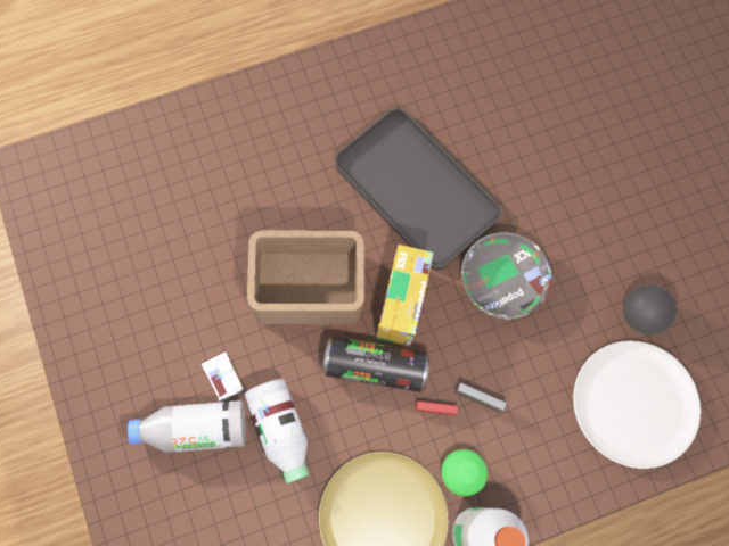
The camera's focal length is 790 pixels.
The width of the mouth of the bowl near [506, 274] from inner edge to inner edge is 11.5cm.
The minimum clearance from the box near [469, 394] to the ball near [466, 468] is 6.4cm.
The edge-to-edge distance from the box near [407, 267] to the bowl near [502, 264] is 4.5cm.
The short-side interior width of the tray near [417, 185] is 12.8cm.
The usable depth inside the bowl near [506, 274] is 2.8cm.
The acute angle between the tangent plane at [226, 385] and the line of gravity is 90°.
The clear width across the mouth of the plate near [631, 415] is 16.1cm.
